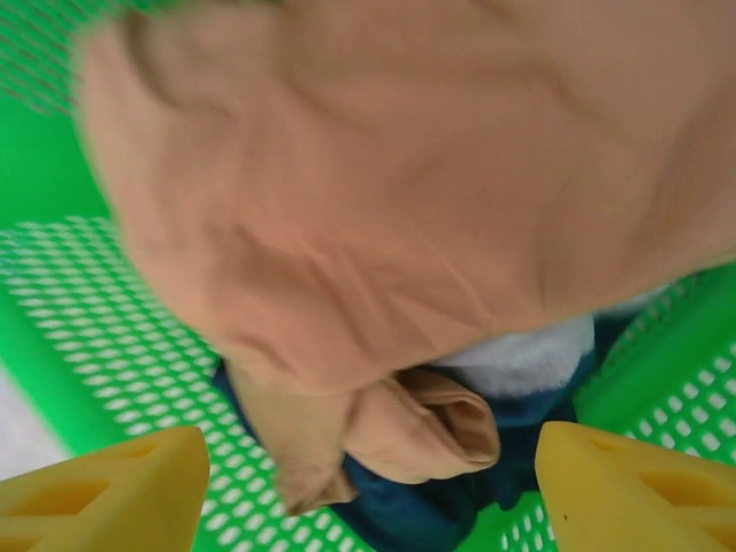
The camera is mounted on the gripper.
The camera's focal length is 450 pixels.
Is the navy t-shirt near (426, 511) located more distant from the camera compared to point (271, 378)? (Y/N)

Y.

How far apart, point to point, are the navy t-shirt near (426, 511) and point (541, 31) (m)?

0.171 m.

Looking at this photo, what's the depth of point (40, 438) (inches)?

13.6 in.

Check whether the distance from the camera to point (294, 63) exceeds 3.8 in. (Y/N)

Y.

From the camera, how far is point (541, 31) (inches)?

4.6 in.

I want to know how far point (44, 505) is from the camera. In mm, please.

69 mm.

